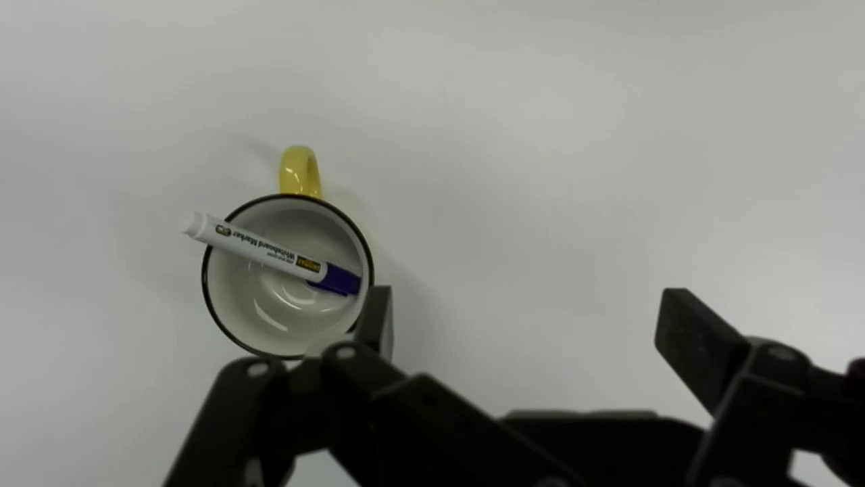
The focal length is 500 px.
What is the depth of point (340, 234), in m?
0.32
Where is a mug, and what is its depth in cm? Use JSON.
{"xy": [280, 316], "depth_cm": 33.8}
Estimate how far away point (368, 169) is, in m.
0.36
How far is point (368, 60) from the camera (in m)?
0.35
